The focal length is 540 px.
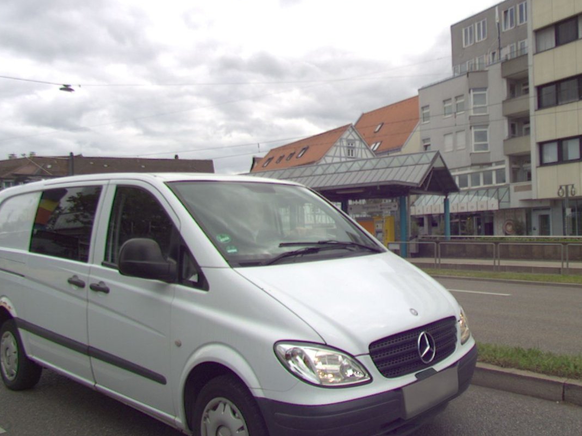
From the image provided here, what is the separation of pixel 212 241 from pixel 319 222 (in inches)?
39.0

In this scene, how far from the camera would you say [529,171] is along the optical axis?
3872cm

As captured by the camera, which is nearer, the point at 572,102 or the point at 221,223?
the point at 221,223

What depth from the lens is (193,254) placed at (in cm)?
353

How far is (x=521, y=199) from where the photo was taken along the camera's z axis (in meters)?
37.8

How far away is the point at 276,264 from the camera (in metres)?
3.62

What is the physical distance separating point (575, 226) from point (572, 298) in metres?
28.6

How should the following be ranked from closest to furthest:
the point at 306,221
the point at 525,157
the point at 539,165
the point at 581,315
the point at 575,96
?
the point at 306,221 → the point at 581,315 → the point at 575,96 → the point at 539,165 → the point at 525,157

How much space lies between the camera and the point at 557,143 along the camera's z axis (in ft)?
113

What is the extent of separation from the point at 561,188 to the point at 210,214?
33939 millimetres

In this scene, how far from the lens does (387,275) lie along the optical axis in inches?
163

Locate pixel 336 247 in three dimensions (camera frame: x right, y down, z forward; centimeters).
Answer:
(39, 25, 461)

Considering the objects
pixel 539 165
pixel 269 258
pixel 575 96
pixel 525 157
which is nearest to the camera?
pixel 269 258

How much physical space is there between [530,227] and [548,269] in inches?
888

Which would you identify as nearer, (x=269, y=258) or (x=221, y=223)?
(x=269, y=258)

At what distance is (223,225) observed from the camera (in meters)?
4.91

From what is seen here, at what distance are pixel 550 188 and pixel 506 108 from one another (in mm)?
7285

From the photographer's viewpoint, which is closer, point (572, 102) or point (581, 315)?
point (581, 315)

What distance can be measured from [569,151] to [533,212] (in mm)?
6059

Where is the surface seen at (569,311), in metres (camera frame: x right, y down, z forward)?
(5.03, 1.65, 9.31)

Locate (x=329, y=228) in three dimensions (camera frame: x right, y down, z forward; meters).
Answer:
(0.33, 0.09, 4.68)

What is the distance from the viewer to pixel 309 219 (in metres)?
4.67

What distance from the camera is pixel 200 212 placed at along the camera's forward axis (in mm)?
5225
